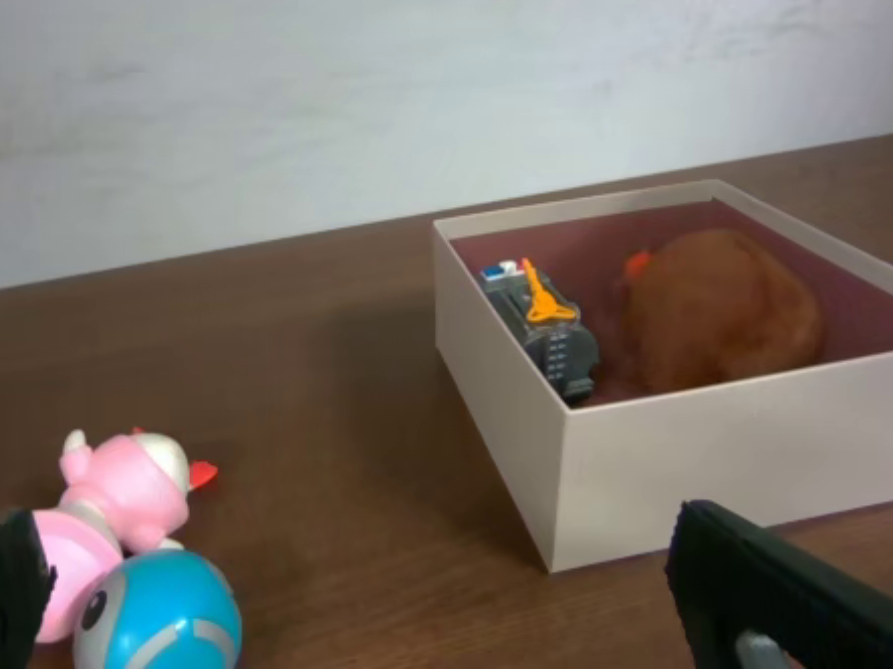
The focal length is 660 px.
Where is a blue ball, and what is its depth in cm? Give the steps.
Position in the image: (158, 617)
Endpoints: (85, 609), (236, 609)
Apparent size = 236 - 85 = 151 px
Actual size ~ 5.2 cm
Distance from the camera = focal length * actual size / apparent size = 660 * 5.2 / 151 = 22.7 cm
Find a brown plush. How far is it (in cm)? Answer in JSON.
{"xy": [722, 317], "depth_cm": 33.1}
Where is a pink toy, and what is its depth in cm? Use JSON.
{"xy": [132, 478], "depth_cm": 30.4}
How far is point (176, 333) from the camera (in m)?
0.499
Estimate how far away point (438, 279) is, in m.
0.416
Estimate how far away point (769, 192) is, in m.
0.628
